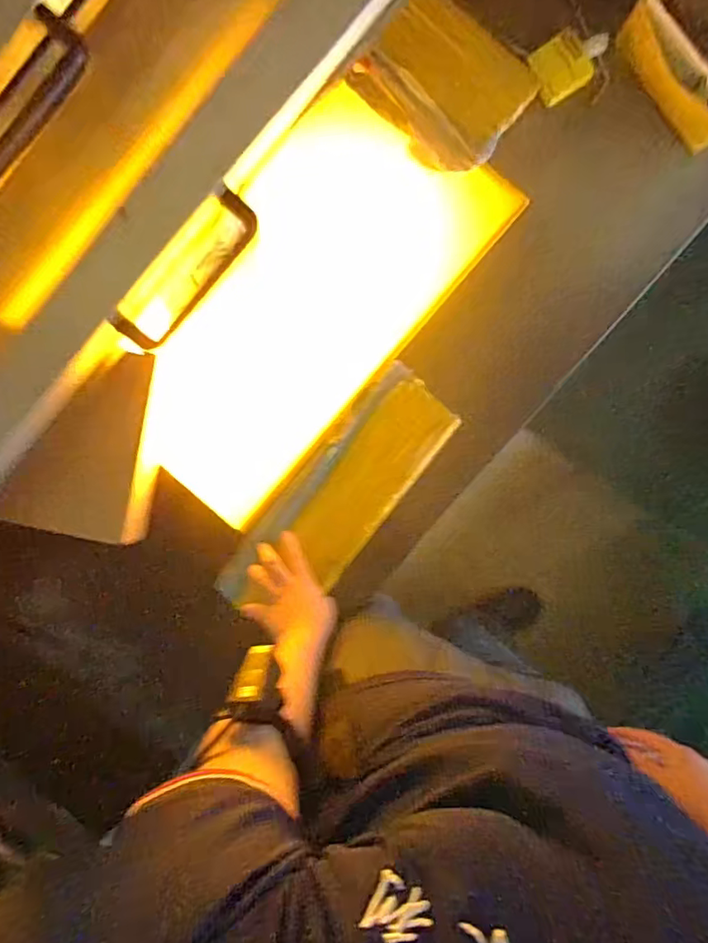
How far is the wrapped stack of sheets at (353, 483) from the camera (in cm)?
77.9
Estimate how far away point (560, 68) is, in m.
0.730
